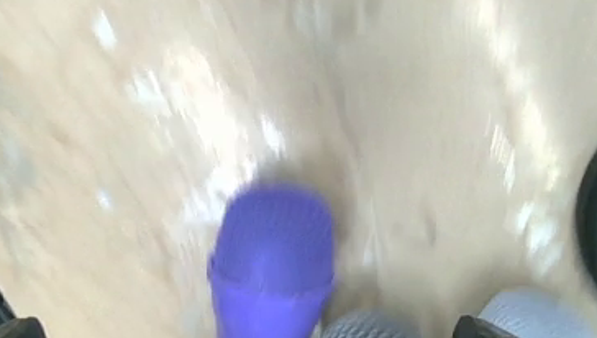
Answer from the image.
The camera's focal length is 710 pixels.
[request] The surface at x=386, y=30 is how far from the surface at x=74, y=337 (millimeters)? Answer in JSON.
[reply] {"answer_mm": 194}
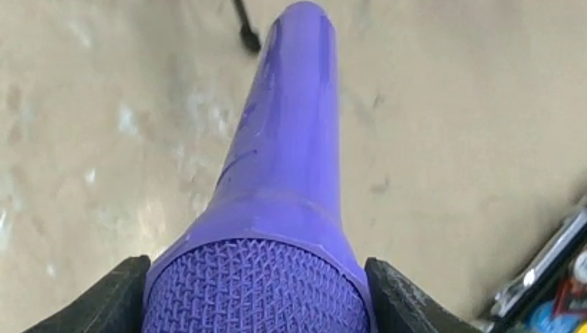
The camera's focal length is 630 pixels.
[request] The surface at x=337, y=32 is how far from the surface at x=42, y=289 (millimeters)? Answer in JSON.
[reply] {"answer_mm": 303}
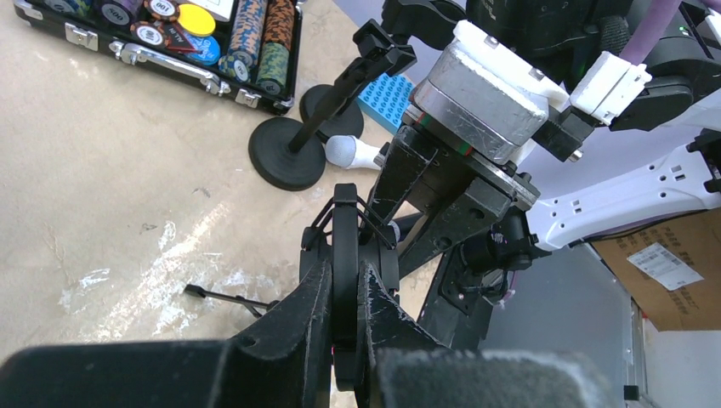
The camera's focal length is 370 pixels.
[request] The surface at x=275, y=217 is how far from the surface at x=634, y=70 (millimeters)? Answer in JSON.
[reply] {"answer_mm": 413}
